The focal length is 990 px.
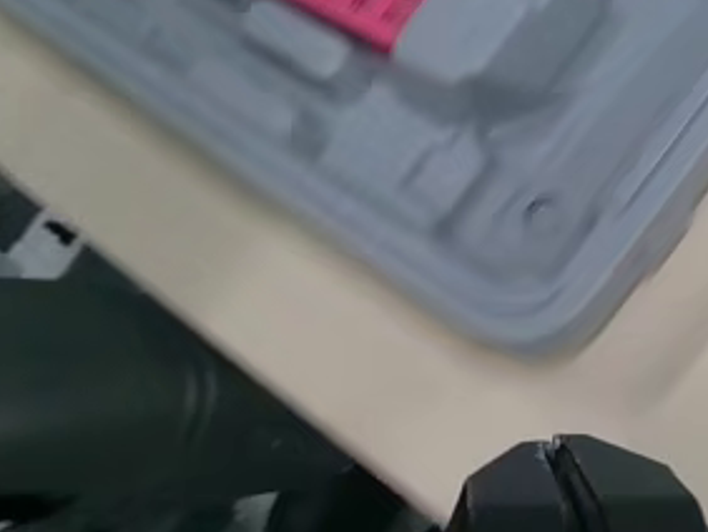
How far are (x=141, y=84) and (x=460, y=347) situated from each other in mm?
94

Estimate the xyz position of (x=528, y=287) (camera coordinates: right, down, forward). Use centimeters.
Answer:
(3.1, 0.4, 17.5)

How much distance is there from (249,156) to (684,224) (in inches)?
3.47

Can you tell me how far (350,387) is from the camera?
7.62 inches

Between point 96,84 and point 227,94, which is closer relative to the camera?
point 227,94

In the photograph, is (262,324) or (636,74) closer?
(636,74)

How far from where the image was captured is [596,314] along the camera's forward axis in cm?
16.7

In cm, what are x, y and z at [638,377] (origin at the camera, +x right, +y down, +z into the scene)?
(5.1, 2.0, 17.1)

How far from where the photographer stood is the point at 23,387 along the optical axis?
377 millimetres

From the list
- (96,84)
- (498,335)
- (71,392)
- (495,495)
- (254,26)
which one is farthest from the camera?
(71,392)

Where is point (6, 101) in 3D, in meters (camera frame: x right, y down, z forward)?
(-0.087, -0.040, 0.266)

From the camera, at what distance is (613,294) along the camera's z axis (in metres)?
0.167

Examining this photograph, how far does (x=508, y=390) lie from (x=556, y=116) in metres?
0.053

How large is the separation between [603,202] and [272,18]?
0.270 ft

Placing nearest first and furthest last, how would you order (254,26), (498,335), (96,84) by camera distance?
(498,335) → (254,26) → (96,84)

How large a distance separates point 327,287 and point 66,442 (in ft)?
0.697

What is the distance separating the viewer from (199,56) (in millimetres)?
228

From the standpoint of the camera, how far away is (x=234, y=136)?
21.0 centimetres

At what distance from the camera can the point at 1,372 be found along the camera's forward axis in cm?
37.6

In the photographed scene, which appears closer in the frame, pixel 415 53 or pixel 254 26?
pixel 415 53

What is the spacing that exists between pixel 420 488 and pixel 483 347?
29 mm

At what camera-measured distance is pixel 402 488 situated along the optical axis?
0.597ft

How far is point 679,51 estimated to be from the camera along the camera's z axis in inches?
7.19
